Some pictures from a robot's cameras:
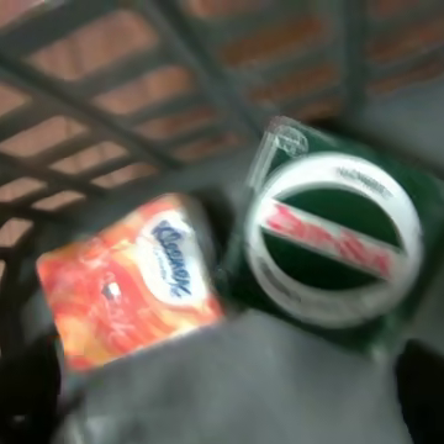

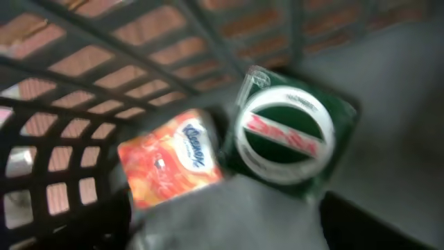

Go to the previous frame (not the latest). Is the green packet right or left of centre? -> right
